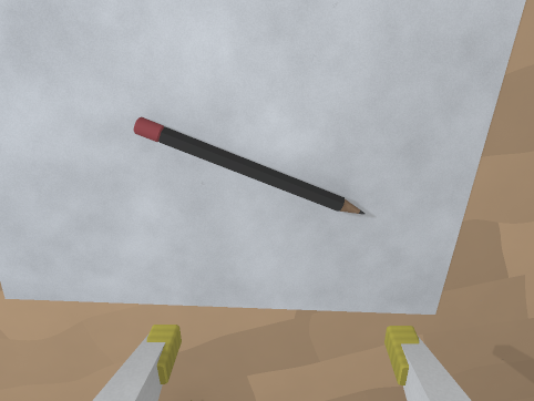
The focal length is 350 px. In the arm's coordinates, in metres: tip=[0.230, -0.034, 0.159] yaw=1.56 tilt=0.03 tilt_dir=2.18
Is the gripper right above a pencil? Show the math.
Pencil: pixel (242, 165)
Where the gripper would land: (278, 196)
Error right in the image ≈ -0.021 m
Error up in the image ≈ 0.024 m
Image right, in the arm's axes = (cos(yaw), sin(yaw)) = (cos(1.56), sin(1.56)) = (0.011, 1.000)
Image up, in the arm's axes = (-sin(yaw), cos(yaw)) = (-1.000, 0.011)
Move = error right · image right + error up · image up = -0.021 · (0.011, 1.000) + 0.024 · (-1.000, 0.011) = (-0.024, -0.021) m
Goal = tip + move = (0.230, -0.034) + (-0.024, -0.021) = (0.206, -0.055) m
Length of the move = √((-0.024)² + (-0.021)²) = 0.032 m
Lined up (within 0.02 m)? 0.032 ≥ 0.02, so no
